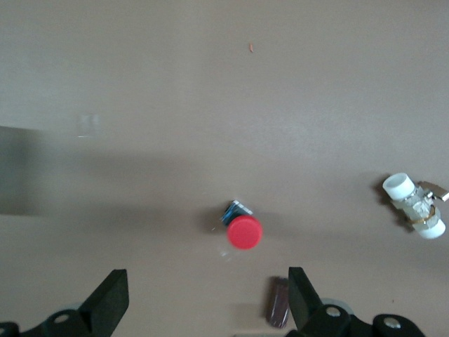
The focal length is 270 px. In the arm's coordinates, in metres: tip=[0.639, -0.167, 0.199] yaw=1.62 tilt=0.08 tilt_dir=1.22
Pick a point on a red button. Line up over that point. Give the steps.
Red button: at (245, 231)
Spot straight below the gripper: (207, 198)
Error right in the picture ≈ 0.043 m
Error up in the picture ≈ -0.026 m
Picture right, in the arm's axes = (cos(yaw), sin(yaw)) = (cos(1.62), sin(1.62)) = (-0.049, 0.999)
Picture up, in the arm's axes = (-sin(yaw), cos(yaw)) = (-0.999, -0.049)
Move = error right × picture right + error up × picture up = 0.043 × (-0.049, 0.999) + (-0.026) × (-0.999, -0.049) = (0.024, 0.044) m
Target = tip + move = (0.639, -0.167) + (0.024, 0.044) = (0.663, -0.123) m
Distance to move = √(0.024² + 0.044²) = 0.050 m
Lined up to begin with (within 0.02 m)? 0.050 ≥ 0.02, so no
